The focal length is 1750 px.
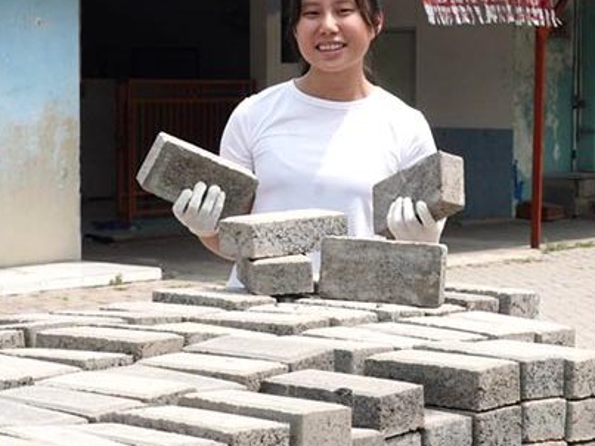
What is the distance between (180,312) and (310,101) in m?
0.81

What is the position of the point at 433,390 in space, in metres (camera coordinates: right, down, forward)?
(0.38, 0.47, 4.97)

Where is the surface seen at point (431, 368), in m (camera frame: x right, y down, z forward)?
(0.38, 0.41, 4.94)

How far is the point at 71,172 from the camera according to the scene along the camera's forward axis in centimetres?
1495

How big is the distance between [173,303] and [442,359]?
4.40 feet

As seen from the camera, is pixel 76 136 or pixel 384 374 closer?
pixel 384 374

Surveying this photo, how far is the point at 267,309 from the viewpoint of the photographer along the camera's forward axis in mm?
5637

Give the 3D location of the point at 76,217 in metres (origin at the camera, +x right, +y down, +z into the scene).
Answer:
(-1.89, -0.04, 14.96)

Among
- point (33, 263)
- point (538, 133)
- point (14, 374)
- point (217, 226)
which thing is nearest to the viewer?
point (14, 374)

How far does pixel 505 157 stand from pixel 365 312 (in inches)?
614

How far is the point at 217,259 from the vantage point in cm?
1628

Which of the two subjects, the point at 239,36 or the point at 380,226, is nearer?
the point at 380,226

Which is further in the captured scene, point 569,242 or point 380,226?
point 569,242

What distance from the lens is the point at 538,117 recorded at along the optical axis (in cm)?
1793

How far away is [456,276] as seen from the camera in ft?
50.8

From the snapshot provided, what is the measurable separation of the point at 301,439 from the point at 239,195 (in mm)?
1523

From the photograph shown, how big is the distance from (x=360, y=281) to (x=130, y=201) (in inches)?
493

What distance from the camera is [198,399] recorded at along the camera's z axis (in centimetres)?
454

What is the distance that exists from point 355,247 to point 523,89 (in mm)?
15851

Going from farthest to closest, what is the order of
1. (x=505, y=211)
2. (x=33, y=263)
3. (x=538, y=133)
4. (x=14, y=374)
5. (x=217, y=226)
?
(x=505, y=211) > (x=538, y=133) > (x=33, y=263) > (x=217, y=226) > (x=14, y=374)

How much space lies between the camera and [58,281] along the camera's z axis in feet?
45.2

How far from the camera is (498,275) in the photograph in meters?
15.8

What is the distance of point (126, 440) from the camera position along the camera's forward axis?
4.13m
